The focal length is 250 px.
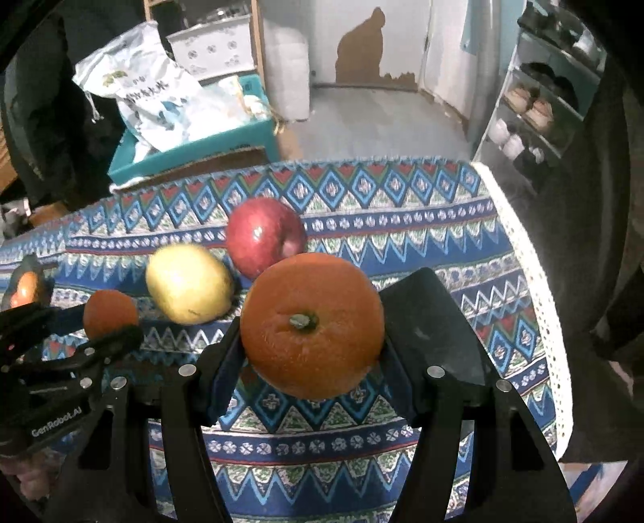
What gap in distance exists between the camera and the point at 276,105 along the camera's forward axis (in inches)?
36.67

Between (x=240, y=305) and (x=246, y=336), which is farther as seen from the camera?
(x=240, y=305)

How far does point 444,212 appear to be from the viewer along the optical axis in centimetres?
25.4

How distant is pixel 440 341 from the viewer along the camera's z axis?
185 millimetres

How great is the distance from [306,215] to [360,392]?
0.18 metres

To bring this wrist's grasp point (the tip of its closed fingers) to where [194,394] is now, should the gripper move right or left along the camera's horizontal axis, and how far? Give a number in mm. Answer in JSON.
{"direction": "left", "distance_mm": 39}

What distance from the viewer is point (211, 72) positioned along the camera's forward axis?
0.48 metres

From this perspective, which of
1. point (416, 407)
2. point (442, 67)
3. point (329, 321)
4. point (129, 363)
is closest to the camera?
point (416, 407)

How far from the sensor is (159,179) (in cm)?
40.1

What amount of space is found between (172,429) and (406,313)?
196 mm

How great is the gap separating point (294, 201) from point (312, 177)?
35 millimetres

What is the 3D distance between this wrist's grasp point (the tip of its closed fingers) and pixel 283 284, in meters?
0.05

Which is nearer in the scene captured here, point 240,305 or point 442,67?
point 240,305

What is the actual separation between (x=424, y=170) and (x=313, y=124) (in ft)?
2.96

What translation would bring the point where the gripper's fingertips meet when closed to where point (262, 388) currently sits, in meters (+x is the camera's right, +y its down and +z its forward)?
(-0.041, 0.069, 0.053)

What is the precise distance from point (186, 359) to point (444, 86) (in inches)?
68.65

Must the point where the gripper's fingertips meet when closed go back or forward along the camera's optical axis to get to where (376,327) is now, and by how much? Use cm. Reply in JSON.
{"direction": "back", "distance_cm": 4.1}

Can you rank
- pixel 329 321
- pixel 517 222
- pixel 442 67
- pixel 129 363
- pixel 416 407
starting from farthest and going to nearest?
pixel 442 67 → pixel 517 222 → pixel 129 363 → pixel 329 321 → pixel 416 407

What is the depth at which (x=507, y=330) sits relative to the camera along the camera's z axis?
18.2cm

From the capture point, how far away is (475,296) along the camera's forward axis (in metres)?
0.20

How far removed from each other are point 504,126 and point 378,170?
31.34 inches

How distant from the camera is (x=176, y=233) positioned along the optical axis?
0.820 feet

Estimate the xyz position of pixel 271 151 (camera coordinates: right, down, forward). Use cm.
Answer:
(-7.7, -21.2, 44.7)

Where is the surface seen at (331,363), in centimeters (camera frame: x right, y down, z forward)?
(0.7, 3.5, 8.0)

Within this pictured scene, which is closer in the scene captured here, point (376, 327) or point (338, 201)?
point (376, 327)

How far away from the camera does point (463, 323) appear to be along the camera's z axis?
19.0 cm

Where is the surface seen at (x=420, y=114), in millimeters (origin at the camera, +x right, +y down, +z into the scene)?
(600, -803, 1105)
